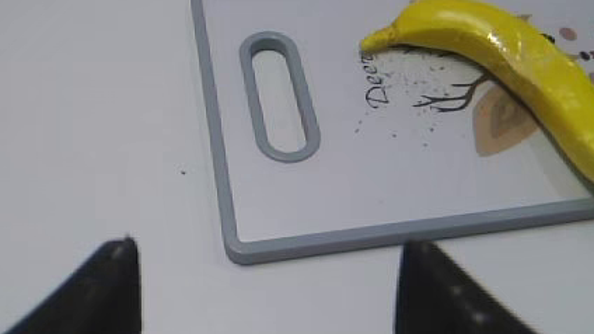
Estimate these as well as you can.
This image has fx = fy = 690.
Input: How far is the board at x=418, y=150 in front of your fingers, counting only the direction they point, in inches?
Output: ~11.0 in
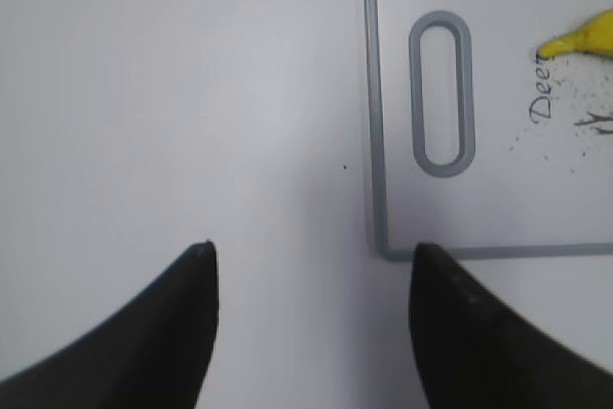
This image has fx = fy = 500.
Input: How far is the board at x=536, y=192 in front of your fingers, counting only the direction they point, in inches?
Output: ~7.9 in
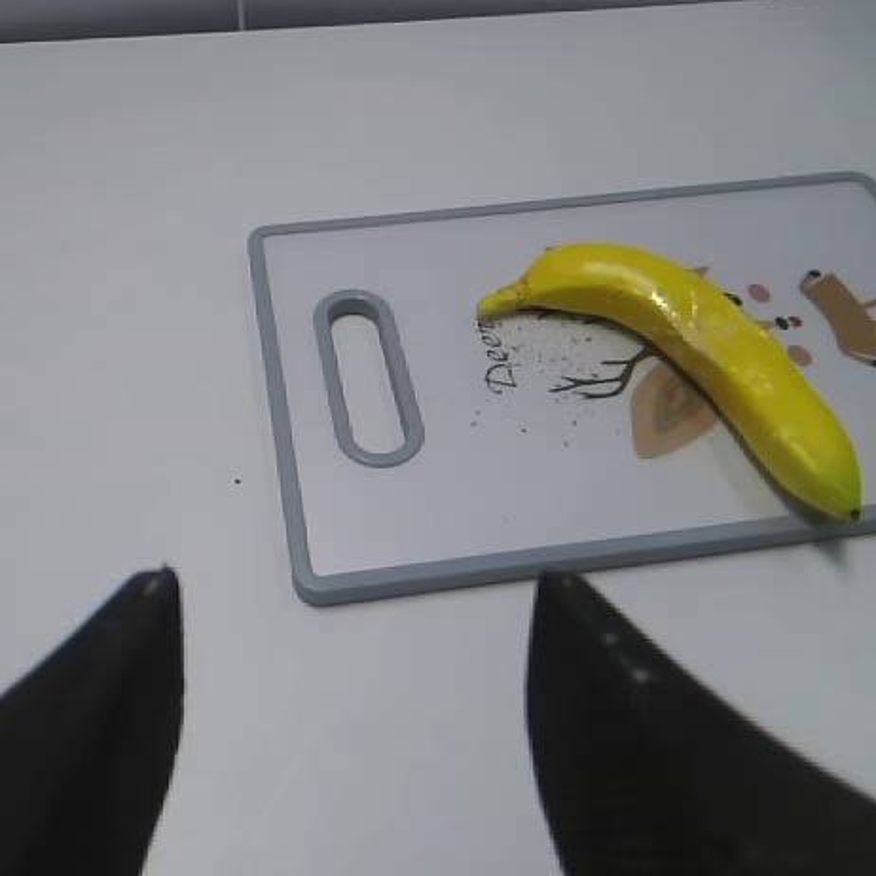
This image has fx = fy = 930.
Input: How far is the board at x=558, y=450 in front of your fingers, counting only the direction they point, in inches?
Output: ~11.0 in
